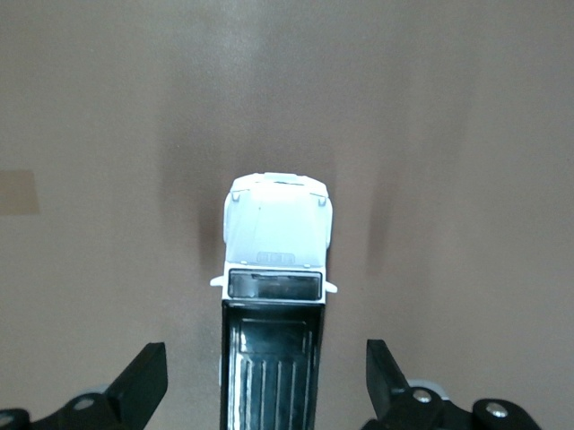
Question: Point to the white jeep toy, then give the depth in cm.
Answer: (273,296), 14.4 centimeters

